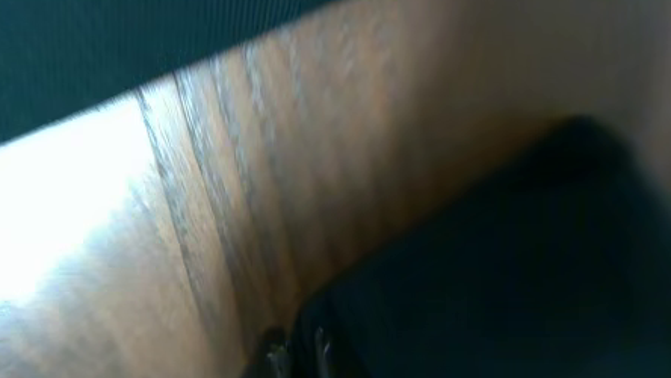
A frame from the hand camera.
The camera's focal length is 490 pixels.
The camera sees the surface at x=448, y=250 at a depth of 0.103 m.
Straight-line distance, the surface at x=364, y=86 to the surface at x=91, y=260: 0.066 m.
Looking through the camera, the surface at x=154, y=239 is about 0.099 m away.
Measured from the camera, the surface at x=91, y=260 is 0.097 m away.
